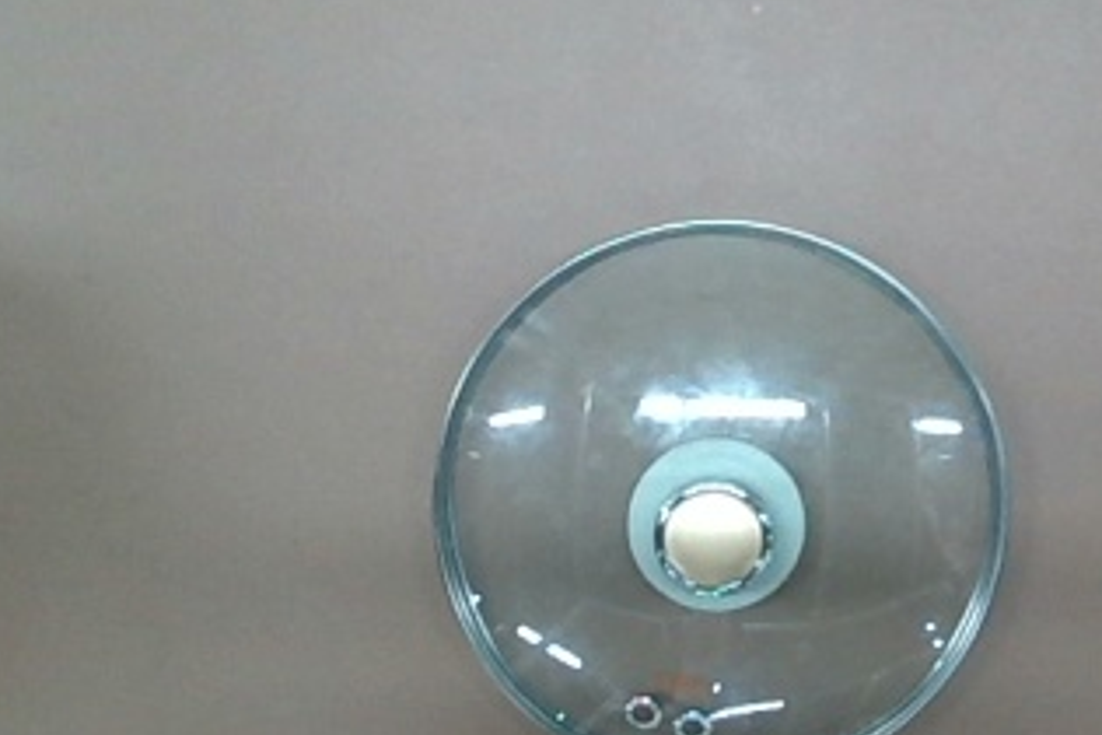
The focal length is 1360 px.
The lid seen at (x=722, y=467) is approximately 23.9 cm in width.
